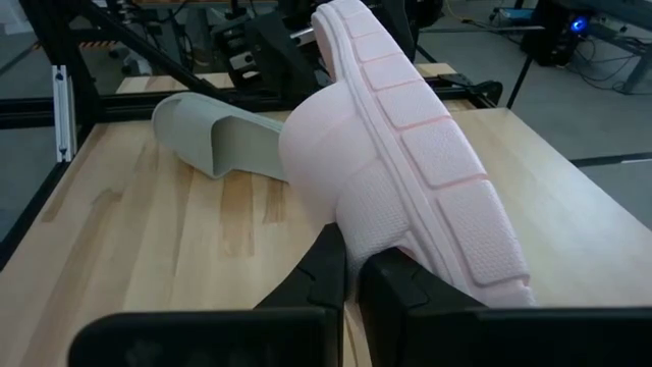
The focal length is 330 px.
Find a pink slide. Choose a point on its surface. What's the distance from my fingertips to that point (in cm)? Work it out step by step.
Where the fingertips would meet: at (356, 237), depth ≈ 10.9 cm
Pink slide: at (383, 167), depth ≈ 9.6 cm
Forward = object depth − fingertip depth = 9.6 − 10.9 = -1.3 cm
Right of the fingertips ≈ 0.7 cm
Down from the fingertips ≈ -2.2 cm
Straight-line distance = √(forward² + right² + down²) = √((-1.3)² + 0.7² + (-2.2)²) = 2.6 cm
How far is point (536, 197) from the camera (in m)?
0.411
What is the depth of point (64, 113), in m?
0.521
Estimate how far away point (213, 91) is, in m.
0.593
